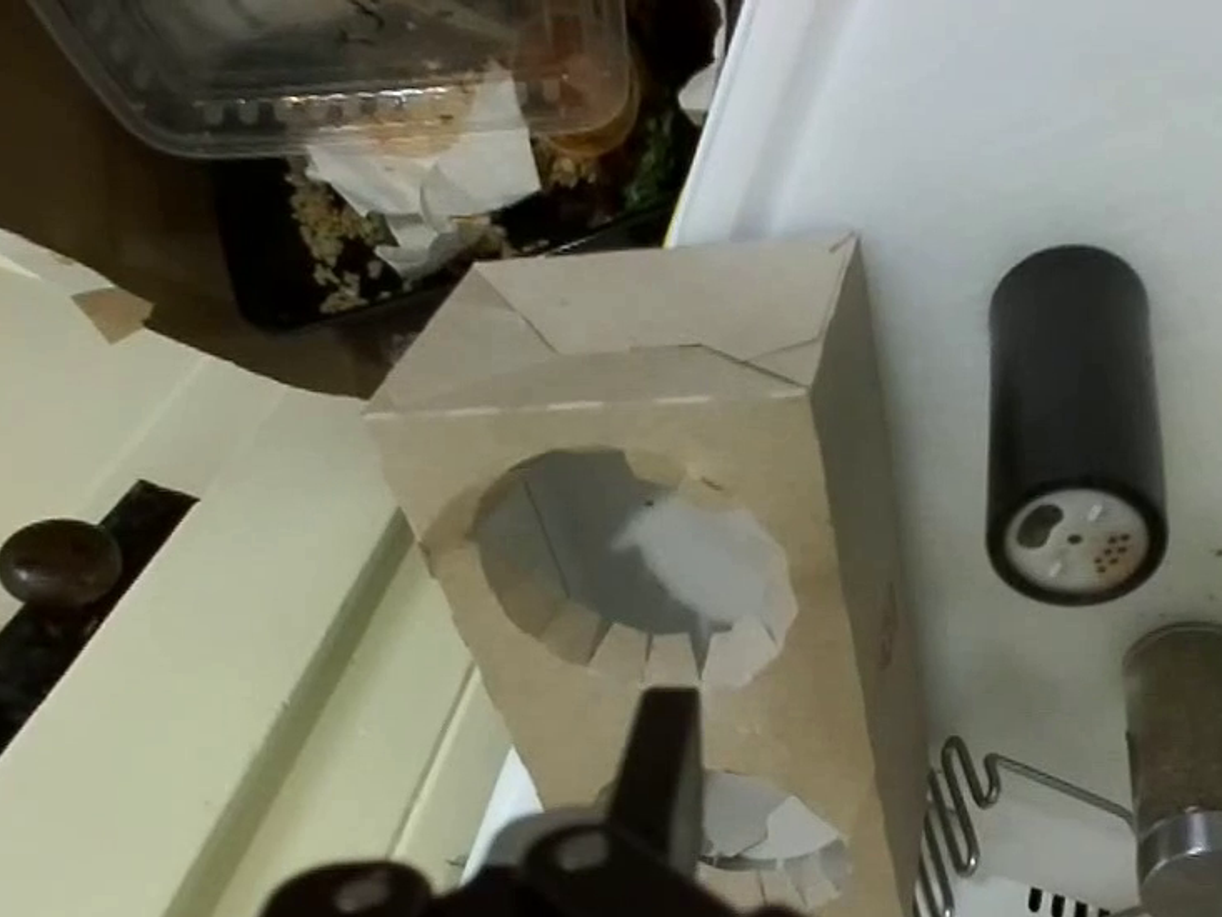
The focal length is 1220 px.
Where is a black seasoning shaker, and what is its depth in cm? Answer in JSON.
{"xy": [1077, 531], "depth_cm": 25.8}
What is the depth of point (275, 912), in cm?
10.5
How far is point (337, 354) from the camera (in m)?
0.564
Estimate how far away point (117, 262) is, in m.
0.523
